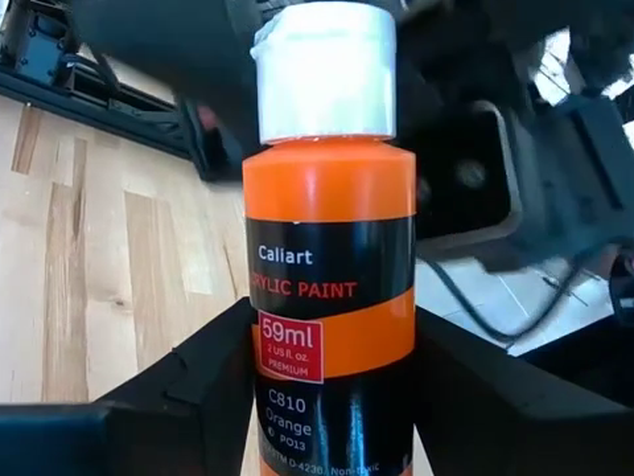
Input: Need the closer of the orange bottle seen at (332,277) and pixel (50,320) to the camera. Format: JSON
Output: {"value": "orange bottle seen at (332,277)"}
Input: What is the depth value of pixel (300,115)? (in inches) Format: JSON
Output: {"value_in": 3.0}
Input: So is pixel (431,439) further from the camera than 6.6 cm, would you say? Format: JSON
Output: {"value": true}
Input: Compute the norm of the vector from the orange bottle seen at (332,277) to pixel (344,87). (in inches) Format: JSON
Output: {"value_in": 1.3}
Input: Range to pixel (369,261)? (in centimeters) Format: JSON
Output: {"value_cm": 7.9}
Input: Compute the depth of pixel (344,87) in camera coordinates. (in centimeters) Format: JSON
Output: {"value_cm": 7.6}
